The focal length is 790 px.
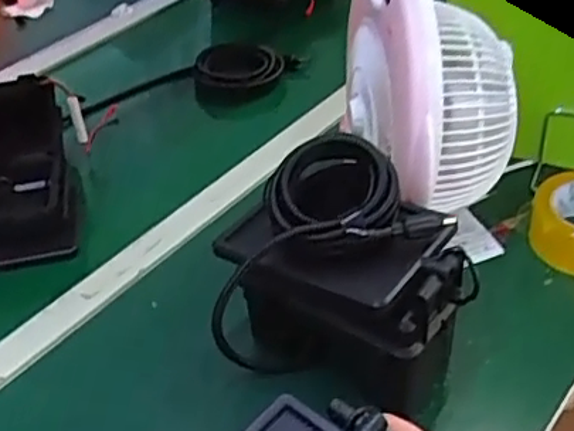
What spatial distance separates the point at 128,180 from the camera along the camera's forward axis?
98.4 cm

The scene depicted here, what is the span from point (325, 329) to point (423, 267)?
0.319 ft

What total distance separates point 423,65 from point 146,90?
449mm

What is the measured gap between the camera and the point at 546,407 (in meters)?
0.647

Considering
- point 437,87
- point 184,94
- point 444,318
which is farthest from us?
point 184,94

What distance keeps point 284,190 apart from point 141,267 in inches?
9.15

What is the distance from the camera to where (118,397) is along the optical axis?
67.3 centimetres

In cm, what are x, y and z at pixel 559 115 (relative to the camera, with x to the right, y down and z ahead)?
(28.4, -10.4, 81.9)

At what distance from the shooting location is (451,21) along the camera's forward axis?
68.1 cm

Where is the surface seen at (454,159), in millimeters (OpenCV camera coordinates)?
(145, -48, 681)

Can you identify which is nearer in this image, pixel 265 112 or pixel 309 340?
pixel 309 340

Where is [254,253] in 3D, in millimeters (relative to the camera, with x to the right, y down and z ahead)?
(-24, 28, 585)

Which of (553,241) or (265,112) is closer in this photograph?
(553,241)

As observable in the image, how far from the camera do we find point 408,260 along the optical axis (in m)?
0.581

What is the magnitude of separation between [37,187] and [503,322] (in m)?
0.497

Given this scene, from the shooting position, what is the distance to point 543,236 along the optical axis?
754 millimetres

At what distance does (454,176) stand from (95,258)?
0.494 meters

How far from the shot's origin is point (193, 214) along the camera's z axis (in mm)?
817

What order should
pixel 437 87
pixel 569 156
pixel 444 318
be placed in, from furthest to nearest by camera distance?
pixel 569 156 > pixel 437 87 > pixel 444 318

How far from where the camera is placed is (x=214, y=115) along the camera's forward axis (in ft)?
3.258

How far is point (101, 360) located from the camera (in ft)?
2.292

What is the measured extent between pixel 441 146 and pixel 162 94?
1.468 feet
